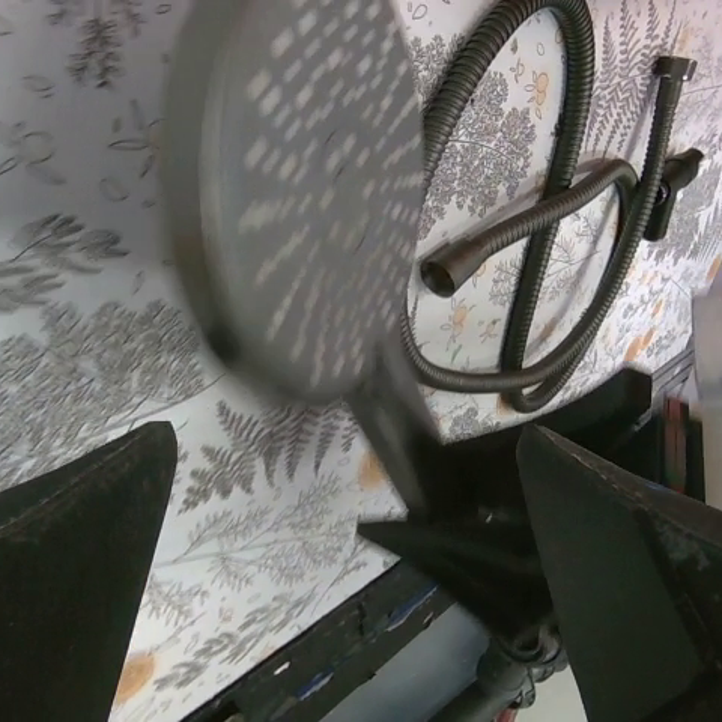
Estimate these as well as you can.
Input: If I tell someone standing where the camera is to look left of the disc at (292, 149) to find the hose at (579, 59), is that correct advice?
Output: No
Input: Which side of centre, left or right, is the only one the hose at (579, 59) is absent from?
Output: Left
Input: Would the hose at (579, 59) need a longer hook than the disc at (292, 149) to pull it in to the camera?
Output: Yes
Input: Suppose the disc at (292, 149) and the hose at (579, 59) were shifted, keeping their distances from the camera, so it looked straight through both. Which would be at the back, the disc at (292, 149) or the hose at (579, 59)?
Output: The hose
